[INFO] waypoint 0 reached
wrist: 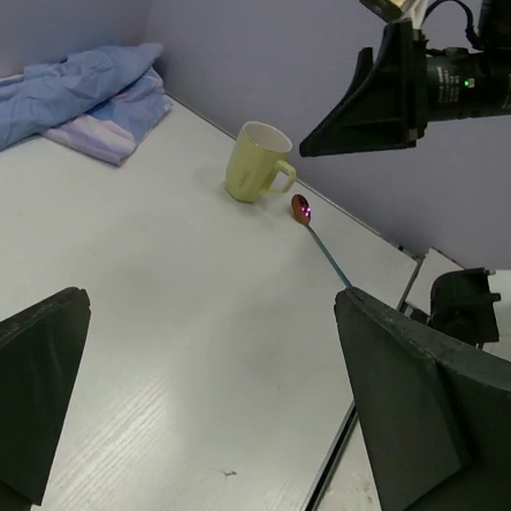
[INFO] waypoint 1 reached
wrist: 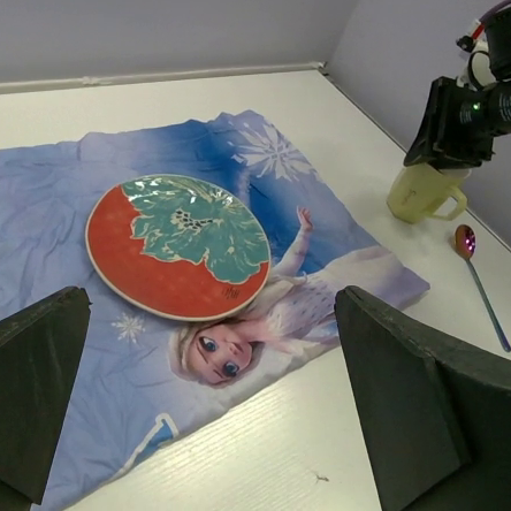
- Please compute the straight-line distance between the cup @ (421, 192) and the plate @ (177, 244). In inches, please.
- 15 inches
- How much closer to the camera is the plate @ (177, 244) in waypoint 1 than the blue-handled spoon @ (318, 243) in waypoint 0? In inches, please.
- 8 inches
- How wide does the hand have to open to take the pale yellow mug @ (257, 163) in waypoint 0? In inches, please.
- 4 inches
